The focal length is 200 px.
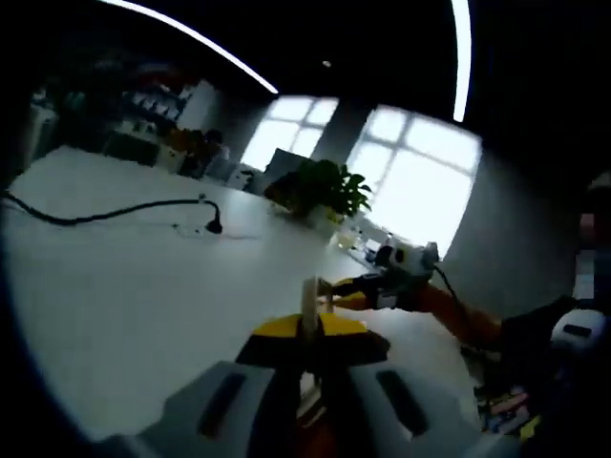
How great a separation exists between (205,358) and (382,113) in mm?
3220

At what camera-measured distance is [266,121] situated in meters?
3.69

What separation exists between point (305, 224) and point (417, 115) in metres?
2.53

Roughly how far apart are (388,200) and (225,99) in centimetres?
447.1

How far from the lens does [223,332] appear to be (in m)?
0.17

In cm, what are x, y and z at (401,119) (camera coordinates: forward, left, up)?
(236.9, -130.4, 154.1)

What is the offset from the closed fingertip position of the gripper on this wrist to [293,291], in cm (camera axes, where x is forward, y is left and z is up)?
(20.0, 2.7, -5.9)

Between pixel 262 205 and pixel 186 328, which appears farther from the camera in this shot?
pixel 262 205

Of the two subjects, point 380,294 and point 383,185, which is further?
point 383,185

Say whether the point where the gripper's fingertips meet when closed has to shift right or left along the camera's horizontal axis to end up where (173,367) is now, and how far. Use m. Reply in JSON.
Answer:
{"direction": "left", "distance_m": 0.104}

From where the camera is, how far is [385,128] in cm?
249.4

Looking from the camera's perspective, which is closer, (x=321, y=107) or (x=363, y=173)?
(x=363, y=173)

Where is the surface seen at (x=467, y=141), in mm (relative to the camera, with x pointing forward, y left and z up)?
(1868, -2083, 1132)

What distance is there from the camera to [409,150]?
2311mm

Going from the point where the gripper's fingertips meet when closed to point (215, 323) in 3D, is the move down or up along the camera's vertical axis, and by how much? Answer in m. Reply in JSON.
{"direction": "down", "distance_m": 0.051}

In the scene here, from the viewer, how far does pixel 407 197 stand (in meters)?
2.30

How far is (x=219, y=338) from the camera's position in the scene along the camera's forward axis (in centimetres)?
15.7

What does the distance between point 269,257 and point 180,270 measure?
219 millimetres

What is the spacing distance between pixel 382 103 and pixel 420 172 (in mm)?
1266

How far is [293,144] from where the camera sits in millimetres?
3280

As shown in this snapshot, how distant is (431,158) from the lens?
2.15m

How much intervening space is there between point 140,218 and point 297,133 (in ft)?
11.23

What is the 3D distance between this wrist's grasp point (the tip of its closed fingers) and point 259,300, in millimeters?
157

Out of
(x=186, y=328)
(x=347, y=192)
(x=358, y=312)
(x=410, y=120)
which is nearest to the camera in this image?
(x=186, y=328)

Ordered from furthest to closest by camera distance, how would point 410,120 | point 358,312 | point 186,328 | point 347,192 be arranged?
point 410,120 > point 347,192 > point 358,312 > point 186,328

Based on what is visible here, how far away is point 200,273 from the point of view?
0.24 m

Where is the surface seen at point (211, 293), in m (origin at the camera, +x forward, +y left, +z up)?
(0.216, 0.123, -0.083)
